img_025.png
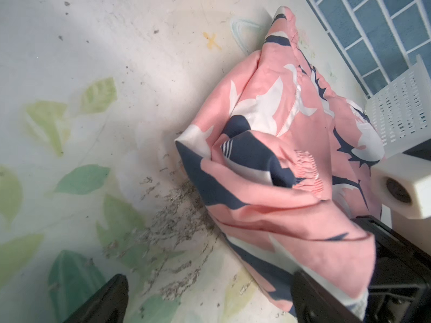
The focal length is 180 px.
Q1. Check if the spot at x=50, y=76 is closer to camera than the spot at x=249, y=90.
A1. yes

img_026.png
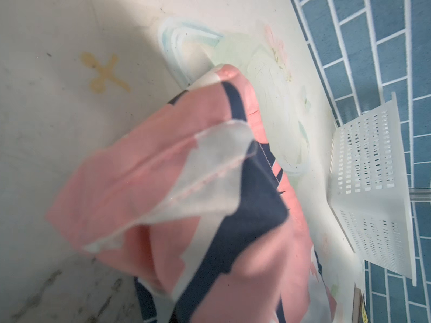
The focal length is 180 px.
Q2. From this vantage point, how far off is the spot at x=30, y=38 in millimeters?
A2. 74

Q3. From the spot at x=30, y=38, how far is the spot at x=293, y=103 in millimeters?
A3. 282

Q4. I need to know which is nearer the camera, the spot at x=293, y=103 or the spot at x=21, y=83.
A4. spot at x=21, y=83

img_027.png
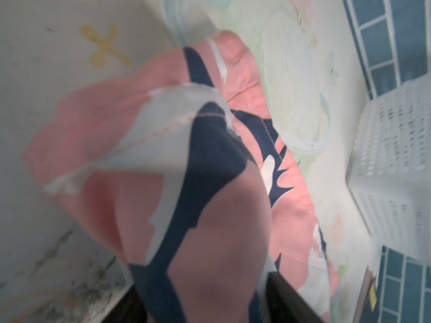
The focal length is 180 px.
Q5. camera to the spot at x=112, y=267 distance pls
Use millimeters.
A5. 96

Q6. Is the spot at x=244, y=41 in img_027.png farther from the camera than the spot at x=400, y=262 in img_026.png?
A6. no

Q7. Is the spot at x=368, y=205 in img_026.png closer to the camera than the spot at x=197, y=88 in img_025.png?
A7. no

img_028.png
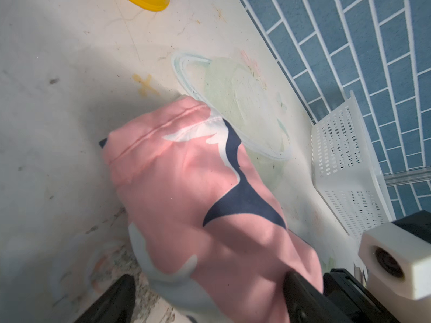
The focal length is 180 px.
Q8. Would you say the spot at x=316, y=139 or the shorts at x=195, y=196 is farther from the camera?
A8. spot at x=316, y=139

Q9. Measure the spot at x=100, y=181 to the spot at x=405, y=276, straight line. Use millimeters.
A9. 175

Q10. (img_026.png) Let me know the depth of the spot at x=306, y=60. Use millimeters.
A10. 340

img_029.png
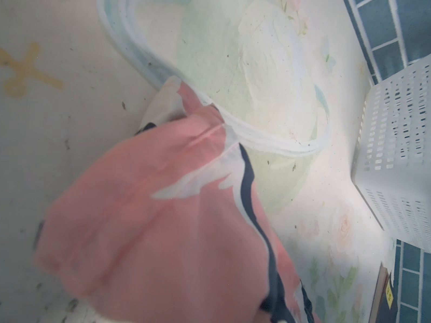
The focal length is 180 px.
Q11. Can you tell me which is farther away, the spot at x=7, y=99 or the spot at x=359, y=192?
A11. spot at x=359, y=192

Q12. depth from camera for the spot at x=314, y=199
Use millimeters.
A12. 231

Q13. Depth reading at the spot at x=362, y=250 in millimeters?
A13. 342

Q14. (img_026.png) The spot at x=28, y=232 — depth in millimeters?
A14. 66

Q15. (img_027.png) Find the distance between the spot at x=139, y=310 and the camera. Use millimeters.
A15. 67

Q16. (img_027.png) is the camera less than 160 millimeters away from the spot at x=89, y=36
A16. yes

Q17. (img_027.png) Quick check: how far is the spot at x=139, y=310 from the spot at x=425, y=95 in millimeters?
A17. 466

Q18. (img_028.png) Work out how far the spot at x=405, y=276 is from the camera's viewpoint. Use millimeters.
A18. 91

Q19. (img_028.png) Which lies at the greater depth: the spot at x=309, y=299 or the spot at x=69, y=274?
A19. spot at x=69, y=274

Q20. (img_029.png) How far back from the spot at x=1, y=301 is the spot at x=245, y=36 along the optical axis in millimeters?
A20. 91

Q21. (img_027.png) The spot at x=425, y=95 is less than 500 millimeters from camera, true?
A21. yes

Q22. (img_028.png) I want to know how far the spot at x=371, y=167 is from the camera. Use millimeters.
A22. 314

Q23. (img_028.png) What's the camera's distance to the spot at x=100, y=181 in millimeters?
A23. 111

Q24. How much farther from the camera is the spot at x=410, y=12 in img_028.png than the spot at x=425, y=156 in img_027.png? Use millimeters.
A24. 91

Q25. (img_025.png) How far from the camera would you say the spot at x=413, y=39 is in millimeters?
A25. 412

